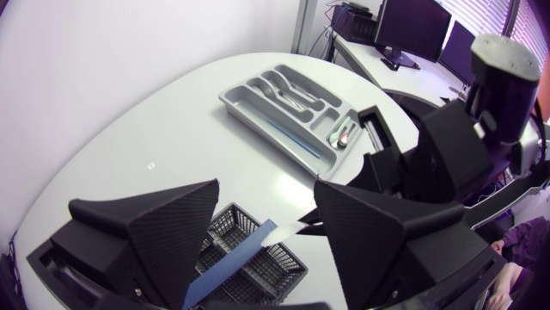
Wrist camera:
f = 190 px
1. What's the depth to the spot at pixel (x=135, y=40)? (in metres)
Roughly 0.439 metres.
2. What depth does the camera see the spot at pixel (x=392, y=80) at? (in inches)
Roughly 32.1 inches.
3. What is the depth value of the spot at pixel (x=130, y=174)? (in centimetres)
39.7 centimetres or so.
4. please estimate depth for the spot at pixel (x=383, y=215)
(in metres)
Its depth is about 0.048 metres.
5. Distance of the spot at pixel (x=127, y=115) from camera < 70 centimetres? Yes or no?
Yes.
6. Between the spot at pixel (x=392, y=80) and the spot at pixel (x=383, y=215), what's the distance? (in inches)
It's about 40.7 inches.
